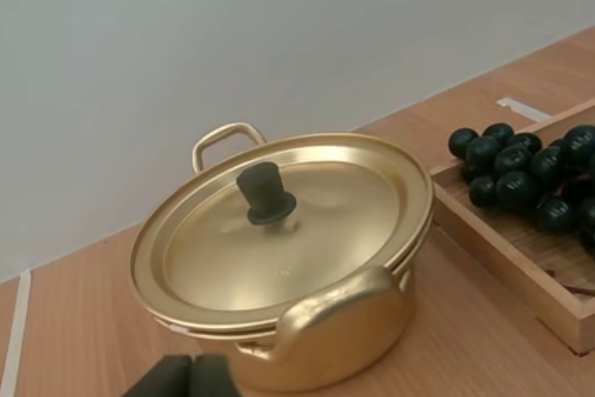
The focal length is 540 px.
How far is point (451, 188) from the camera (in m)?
0.367
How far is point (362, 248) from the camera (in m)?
0.254
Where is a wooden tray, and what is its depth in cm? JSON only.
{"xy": [503, 241], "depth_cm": 29.1}
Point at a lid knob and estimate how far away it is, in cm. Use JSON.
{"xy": [262, 186], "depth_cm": 27.6}
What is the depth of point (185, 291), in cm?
27.4
